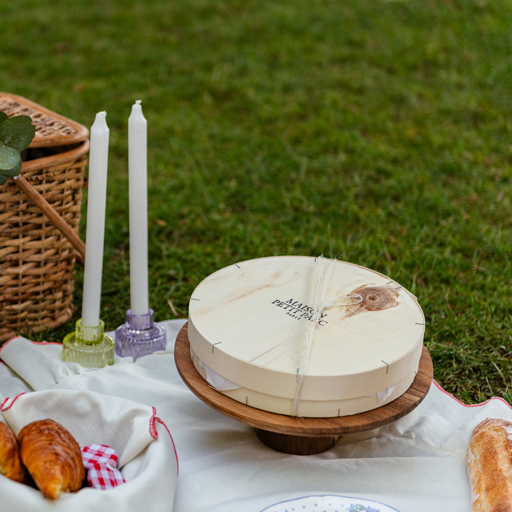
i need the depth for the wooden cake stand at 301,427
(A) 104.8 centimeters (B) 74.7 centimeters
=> (A)
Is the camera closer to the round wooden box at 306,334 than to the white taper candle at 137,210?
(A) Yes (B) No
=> (A)
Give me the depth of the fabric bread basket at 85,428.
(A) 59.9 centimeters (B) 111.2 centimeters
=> (B)
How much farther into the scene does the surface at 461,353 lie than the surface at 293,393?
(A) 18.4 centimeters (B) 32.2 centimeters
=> (B)
